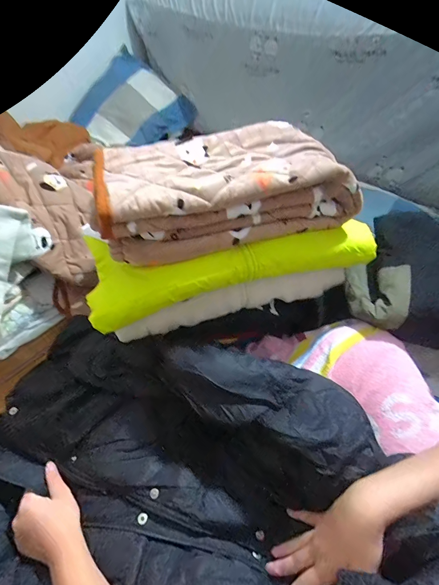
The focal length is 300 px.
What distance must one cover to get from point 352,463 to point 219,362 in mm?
214

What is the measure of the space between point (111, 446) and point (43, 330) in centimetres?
44.5

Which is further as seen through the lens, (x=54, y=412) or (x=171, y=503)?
(x=54, y=412)

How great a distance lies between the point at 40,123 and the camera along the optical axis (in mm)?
1093

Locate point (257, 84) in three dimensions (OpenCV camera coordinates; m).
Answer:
(0.143, -0.780, 1.112)

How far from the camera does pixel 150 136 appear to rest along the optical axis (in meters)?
1.31

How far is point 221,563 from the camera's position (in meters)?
0.37

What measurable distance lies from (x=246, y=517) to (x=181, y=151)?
55.0 centimetres

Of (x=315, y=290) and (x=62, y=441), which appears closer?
(x=62, y=441)

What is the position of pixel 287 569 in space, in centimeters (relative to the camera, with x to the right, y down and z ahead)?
(8.4, 34.2, 36.7)

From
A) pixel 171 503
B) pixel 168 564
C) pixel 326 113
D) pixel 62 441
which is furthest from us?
pixel 326 113

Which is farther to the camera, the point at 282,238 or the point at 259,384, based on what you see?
the point at 282,238

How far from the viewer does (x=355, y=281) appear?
57.6cm

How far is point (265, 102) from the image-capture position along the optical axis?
44.93 inches

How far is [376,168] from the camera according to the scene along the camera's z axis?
100.7cm

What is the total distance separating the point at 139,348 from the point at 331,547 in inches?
14.51

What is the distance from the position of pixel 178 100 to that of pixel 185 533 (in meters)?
1.46

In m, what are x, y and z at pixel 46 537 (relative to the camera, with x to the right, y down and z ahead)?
(-0.215, 0.303, 0.367)

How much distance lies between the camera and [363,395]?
0.46m

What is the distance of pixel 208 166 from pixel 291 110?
2.681 ft

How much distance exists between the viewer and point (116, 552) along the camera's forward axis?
0.38 meters

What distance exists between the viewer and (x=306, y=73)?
2.994ft

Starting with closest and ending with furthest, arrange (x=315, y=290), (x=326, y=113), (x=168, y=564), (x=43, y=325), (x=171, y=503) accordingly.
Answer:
1. (x=168, y=564)
2. (x=171, y=503)
3. (x=315, y=290)
4. (x=43, y=325)
5. (x=326, y=113)
